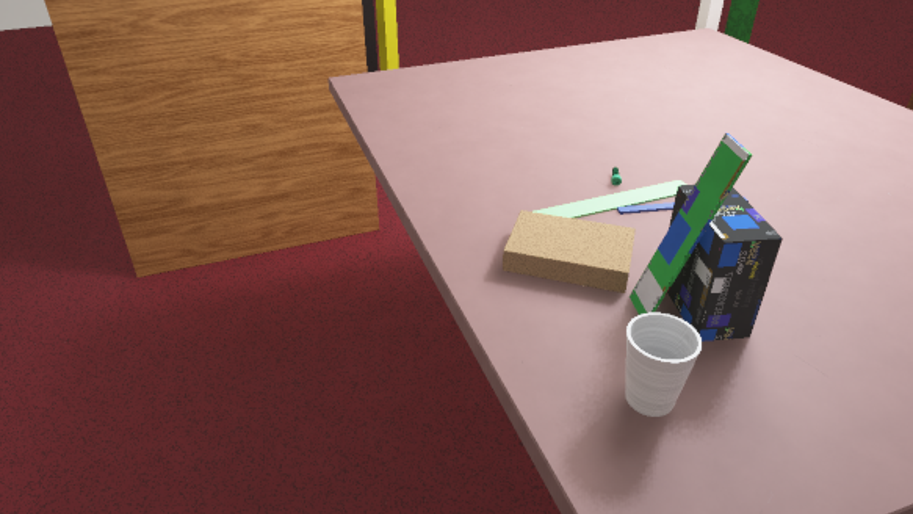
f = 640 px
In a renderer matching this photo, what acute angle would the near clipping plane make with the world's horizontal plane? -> 54°.
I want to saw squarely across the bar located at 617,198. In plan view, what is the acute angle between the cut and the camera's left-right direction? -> 69°.
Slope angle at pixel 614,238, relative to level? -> 0°.
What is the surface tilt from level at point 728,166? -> 72°.
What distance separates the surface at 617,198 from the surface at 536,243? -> 21 cm.
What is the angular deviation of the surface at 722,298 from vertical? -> 0°.
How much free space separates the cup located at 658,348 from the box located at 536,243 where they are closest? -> 13 cm.
